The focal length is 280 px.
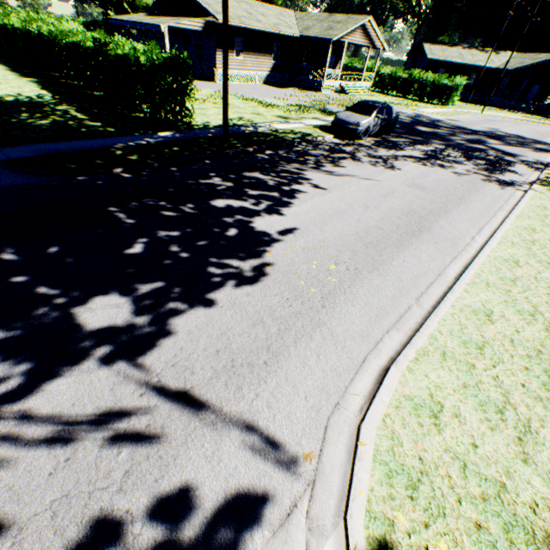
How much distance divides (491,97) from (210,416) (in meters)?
57.7

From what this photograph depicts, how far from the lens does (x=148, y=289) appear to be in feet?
15.5

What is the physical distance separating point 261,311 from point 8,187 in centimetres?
727

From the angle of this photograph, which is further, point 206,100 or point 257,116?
point 206,100

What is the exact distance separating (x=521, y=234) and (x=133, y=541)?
10568 mm

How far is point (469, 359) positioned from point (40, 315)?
21.3 ft

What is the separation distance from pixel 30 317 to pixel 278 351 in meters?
3.66

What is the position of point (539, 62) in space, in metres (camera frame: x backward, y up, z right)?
(-36.81, 28.47, 35.37)

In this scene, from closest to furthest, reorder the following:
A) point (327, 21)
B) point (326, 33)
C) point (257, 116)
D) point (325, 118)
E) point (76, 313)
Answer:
point (76, 313)
point (257, 116)
point (325, 118)
point (326, 33)
point (327, 21)

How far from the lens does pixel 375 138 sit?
15.8 metres

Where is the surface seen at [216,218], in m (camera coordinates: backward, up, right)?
(-6.83, 1.40, -1.46)

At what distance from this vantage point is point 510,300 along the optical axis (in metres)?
5.49

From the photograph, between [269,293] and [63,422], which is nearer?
[63,422]

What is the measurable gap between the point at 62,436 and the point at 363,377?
12.1ft

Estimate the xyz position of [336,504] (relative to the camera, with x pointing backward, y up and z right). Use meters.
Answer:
(-2.75, -2.30, 0.62)

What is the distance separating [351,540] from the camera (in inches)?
98.6

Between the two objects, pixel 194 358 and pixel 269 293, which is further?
pixel 269 293

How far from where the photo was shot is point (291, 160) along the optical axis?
435 inches

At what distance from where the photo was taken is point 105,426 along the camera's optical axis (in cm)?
305

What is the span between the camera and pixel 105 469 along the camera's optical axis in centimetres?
276

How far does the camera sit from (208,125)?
45.0ft

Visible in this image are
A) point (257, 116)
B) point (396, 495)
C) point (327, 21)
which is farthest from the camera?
point (327, 21)

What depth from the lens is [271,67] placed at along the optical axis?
29.5m
